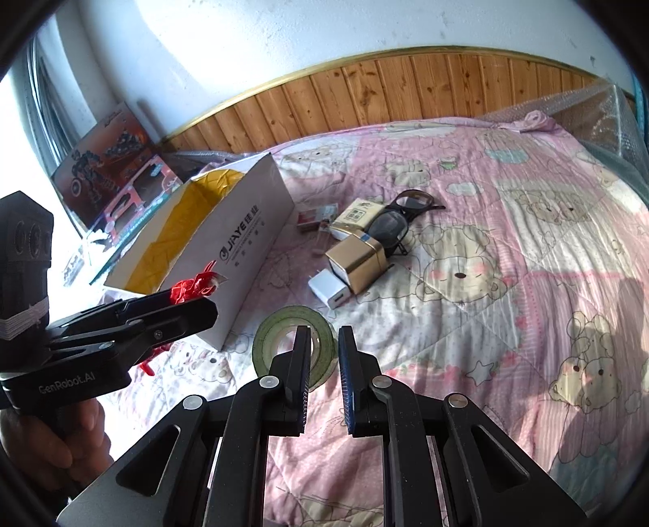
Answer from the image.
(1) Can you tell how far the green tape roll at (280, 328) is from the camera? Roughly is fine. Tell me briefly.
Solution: I'd estimate 5 in.
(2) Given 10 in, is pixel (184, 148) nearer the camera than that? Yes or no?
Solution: no
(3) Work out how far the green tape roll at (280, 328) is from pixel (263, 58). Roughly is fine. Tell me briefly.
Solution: I get 30 in.
